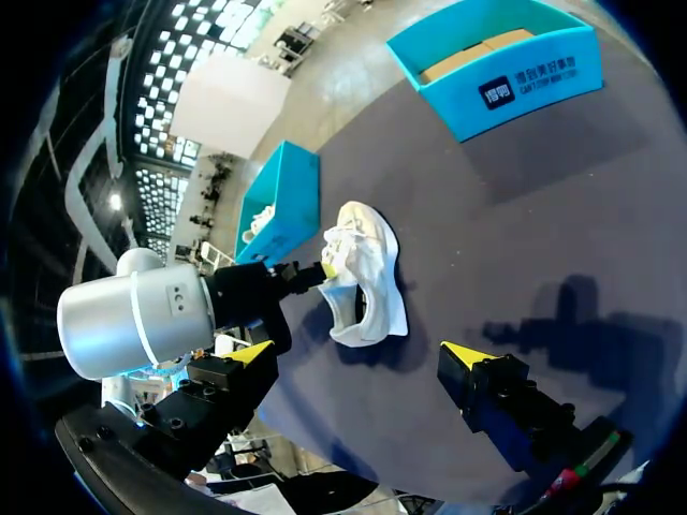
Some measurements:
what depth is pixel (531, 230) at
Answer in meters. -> about 0.242 meters
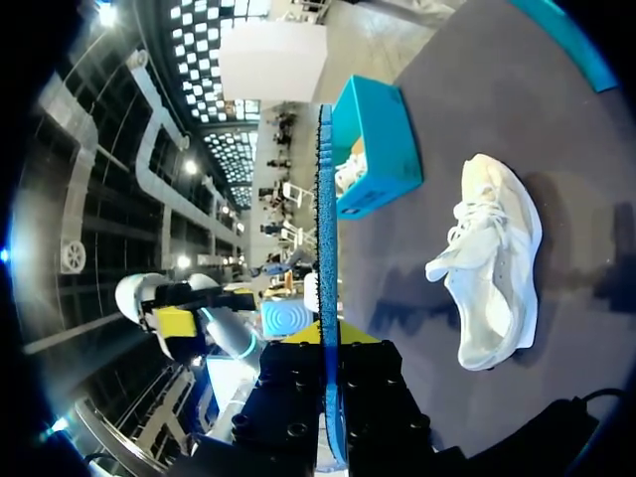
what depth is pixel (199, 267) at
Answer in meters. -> about 6.563 meters
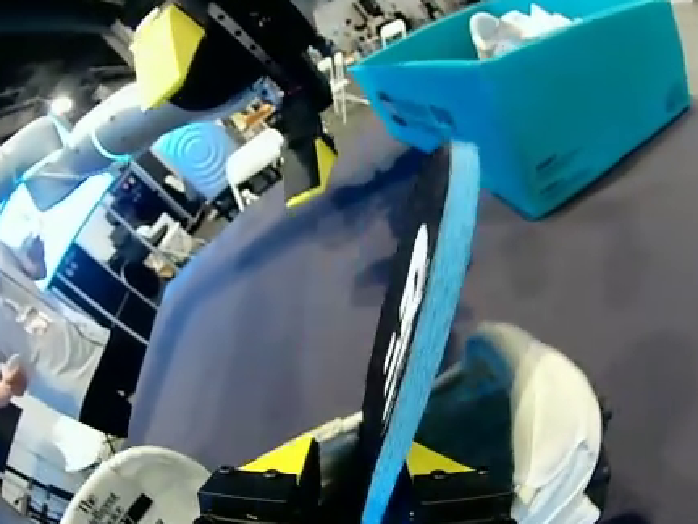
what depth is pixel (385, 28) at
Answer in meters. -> about 3.722 meters
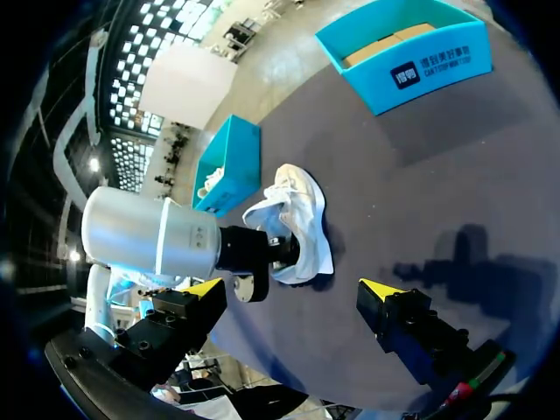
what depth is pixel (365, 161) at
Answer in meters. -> about 0.347 meters
